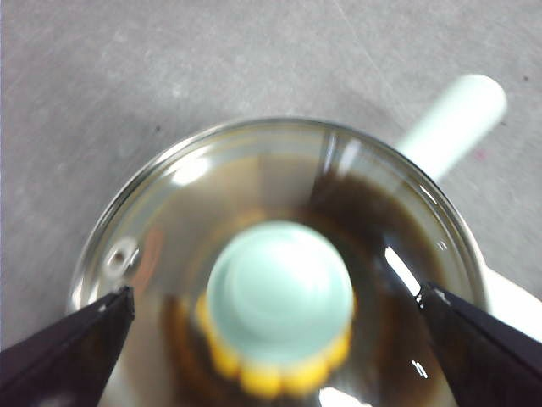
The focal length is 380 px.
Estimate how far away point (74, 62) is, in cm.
36.0
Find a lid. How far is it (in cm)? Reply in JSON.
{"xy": [255, 236], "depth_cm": 12.1}
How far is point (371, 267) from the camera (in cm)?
17.0
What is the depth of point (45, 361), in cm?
8.3
